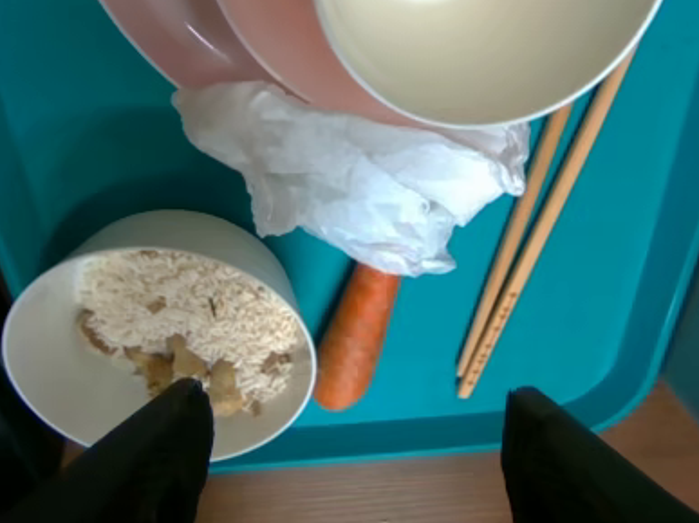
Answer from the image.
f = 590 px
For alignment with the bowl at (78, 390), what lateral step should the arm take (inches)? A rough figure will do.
5 in left

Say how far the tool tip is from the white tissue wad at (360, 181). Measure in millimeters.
About 95 mm

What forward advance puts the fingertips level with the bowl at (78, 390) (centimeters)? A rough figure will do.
About 12 cm

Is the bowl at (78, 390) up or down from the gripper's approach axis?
Down

